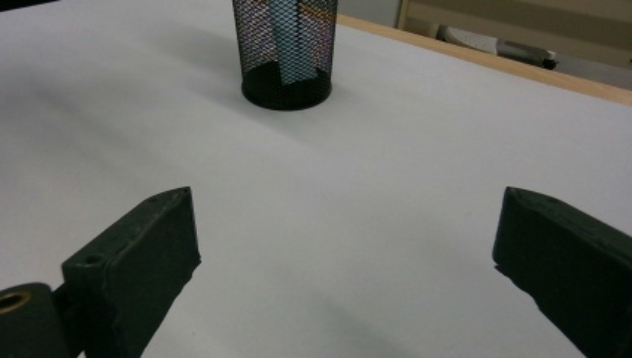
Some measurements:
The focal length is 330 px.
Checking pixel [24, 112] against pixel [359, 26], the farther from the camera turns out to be pixel [359, 26].
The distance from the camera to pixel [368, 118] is 0.271 m.
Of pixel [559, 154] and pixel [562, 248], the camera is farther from pixel [559, 154].
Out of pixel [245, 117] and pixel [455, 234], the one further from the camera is pixel [245, 117].
